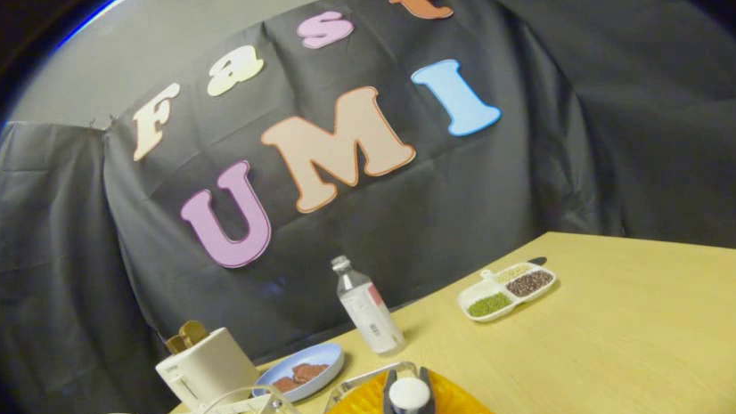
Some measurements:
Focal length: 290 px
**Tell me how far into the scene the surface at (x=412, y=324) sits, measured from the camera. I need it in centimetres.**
48.6

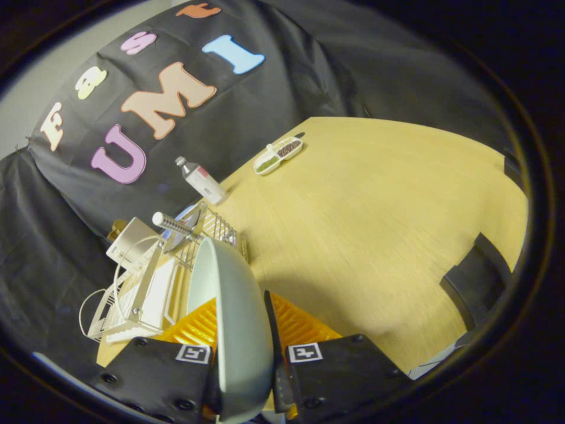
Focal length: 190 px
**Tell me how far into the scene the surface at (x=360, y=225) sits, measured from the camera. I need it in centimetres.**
21.6

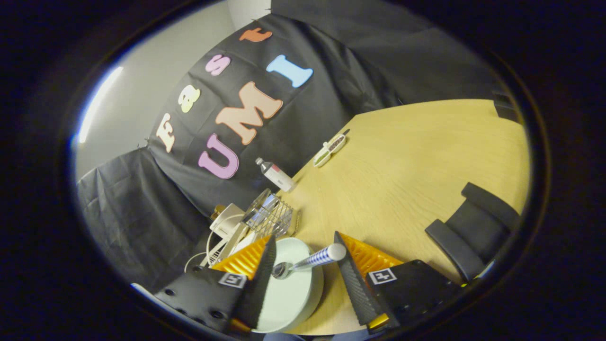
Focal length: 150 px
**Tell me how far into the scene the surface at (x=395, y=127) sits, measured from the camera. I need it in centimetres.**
29.7

